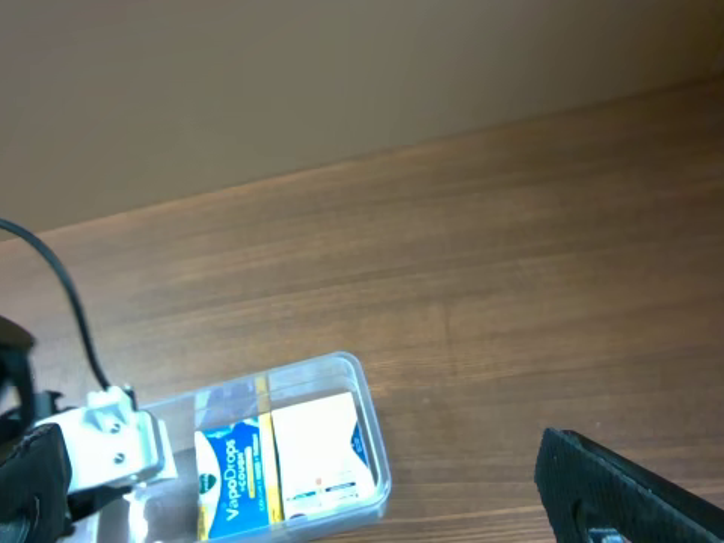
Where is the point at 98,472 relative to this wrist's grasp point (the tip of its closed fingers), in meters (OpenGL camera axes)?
(-0.159, -0.095, -0.203)

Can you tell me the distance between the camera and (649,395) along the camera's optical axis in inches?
18.75

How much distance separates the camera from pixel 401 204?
0.68 meters

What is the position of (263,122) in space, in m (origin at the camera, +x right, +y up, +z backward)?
(-0.141, 0.210, -0.680)

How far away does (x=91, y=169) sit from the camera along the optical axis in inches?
27.30

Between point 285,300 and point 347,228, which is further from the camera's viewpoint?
point 347,228

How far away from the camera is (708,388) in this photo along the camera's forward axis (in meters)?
0.47

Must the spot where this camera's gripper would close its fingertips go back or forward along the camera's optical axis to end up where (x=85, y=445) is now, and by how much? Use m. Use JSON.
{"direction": "forward", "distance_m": 0.206}

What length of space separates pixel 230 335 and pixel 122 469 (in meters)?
0.29

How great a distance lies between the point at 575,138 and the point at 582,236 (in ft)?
0.59

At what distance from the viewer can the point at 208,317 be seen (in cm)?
60.8

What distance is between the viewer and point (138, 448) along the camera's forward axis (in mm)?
306

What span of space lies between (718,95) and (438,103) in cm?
37.9

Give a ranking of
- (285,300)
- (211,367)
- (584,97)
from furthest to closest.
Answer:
1. (584,97)
2. (285,300)
3. (211,367)

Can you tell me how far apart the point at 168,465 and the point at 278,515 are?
122mm

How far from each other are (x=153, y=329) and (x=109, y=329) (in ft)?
0.22

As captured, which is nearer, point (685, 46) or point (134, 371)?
point (134, 371)

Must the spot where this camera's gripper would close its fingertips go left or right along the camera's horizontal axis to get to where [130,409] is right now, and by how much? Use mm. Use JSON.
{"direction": "left", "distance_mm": 147}

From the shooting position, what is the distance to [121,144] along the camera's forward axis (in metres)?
0.67

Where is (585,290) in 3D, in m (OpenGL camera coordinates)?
(0.241, -0.020, -0.555)

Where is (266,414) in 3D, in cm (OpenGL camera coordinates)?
(-9.5, -14.0, -47.4)

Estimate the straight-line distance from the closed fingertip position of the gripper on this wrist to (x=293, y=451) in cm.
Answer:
37.5

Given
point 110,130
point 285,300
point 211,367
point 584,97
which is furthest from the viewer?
point 584,97

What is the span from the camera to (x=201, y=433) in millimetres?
474

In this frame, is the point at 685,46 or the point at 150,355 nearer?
the point at 150,355

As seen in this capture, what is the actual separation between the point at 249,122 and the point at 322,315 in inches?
11.77

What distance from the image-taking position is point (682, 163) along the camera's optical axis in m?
0.65
